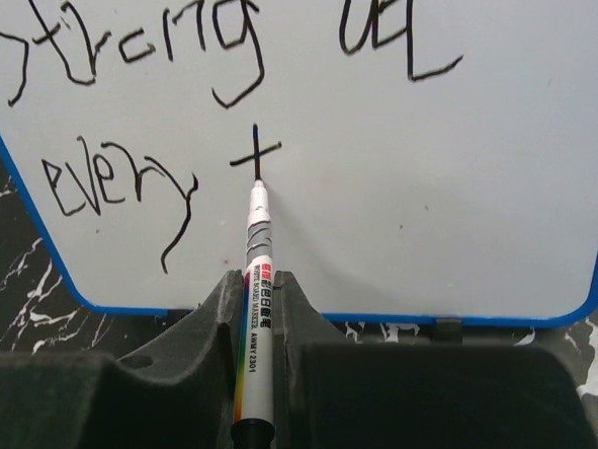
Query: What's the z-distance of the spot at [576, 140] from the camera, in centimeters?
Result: Somewhere near 16.8 centimeters.
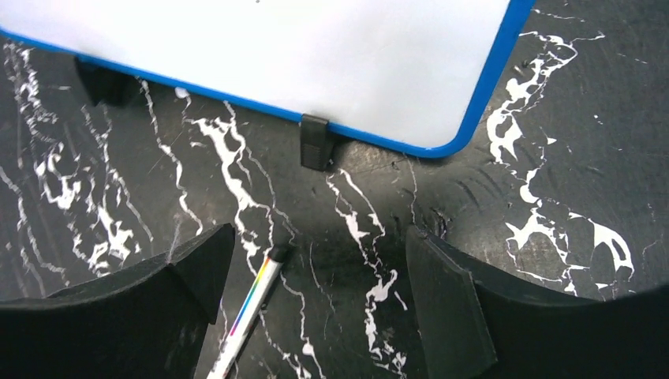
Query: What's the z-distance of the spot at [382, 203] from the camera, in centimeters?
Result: Somewhere near 18.8 centimeters.
